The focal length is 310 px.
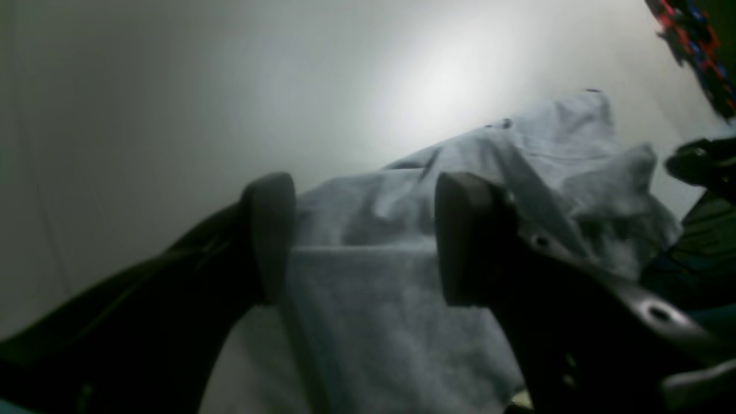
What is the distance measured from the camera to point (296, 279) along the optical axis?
0.197 meters

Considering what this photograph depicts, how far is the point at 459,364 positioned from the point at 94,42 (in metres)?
0.324

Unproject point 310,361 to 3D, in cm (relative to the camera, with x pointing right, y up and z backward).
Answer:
(-3.9, -9.3, -19.2)

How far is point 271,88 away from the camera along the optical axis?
0.238m

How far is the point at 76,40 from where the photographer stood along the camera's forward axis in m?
0.194

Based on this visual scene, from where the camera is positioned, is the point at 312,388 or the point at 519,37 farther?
the point at 519,37

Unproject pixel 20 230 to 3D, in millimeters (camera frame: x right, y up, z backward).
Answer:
(-187, -11, -161)

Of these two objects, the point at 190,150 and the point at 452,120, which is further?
the point at 452,120

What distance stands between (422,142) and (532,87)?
0.198 metres

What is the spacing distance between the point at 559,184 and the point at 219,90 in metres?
0.320

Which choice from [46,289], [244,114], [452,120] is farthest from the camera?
[452,120]

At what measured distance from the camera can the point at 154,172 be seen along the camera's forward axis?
0.192 metres

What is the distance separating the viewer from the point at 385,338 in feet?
0.662

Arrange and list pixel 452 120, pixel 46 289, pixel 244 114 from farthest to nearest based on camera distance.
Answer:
pixel 452 120
pixel 244 114
pixel 46 289

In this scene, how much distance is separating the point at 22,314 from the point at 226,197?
11.3cm

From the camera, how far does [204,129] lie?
0.691 feet

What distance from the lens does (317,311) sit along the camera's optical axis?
0.637 feet

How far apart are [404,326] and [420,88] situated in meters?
0.217

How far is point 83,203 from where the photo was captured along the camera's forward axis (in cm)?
17.4

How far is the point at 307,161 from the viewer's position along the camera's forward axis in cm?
23.5

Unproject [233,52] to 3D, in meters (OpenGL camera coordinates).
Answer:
(-0.106, 0.119, -0.234)

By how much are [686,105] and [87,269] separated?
2.889 ft
